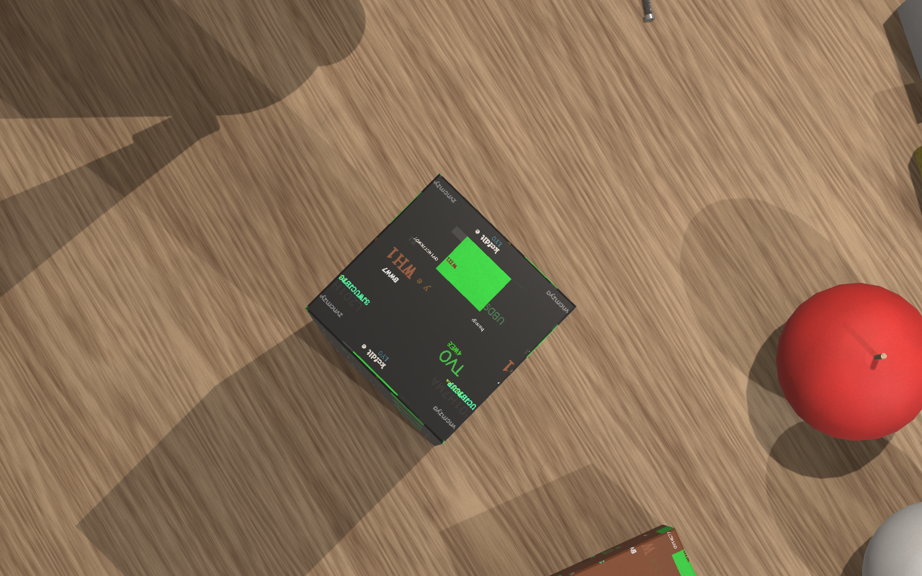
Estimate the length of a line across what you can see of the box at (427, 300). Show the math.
Real size ≈ 6.7 cm
Opposite edges: (369, 244), (507, 377)
Size in pixels = √((507 − 369)² + (377 − 244)²) = 192 px
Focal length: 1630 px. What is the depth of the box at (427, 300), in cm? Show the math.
Distance = focal length × real size / size in pixels = 1630 × 6.7 / 192 = 56.9 cm
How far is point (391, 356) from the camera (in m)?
0.571
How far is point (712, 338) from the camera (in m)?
0.758
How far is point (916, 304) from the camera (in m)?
0.763
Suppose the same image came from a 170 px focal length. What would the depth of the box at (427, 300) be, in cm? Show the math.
Distance = focal length × real size / size in pixels = 170 × 6.7 / 192 = 5.9 cm
